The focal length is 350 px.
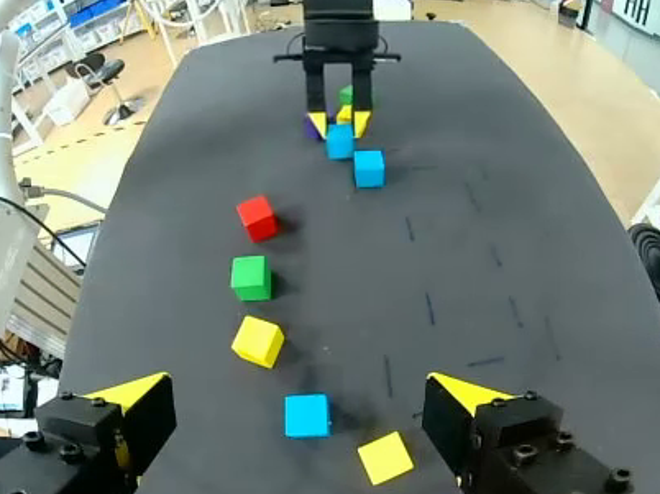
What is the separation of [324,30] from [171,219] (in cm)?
27.1

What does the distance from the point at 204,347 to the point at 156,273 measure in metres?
0.11

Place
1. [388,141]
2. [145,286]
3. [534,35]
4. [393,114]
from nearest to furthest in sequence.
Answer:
1. [145,286]
2. [388,141]
3. [393,114]
4. [534,35]

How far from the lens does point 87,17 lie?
283.8cm

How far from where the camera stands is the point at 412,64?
1.816 ft

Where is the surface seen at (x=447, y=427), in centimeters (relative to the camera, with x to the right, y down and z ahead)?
(3.5, 5.2, 8.7)

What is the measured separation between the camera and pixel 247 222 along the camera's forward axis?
33.1cm

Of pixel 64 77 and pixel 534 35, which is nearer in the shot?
pixel 534 35

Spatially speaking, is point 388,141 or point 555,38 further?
point 555,38

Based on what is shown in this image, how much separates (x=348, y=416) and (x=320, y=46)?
0.32 metres

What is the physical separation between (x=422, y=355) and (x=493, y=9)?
4.31 metres

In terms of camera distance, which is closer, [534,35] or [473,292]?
[473,292]

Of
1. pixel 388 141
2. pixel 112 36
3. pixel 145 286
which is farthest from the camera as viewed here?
pixel 112 36

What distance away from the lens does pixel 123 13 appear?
300.8 centimetres

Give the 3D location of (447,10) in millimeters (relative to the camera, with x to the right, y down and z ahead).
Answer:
(1251, -2461, 2850)

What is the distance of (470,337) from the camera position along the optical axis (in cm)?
27.9

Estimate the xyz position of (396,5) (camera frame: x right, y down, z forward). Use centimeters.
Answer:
(52.2, -181.4, 211.6)

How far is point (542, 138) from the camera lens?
0.42 m

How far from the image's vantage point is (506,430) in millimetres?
62

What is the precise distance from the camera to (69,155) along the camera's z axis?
1826 mm

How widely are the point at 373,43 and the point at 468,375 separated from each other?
1.007ft

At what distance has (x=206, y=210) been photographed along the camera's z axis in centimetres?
38.5

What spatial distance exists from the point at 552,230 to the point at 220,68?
0.64 m
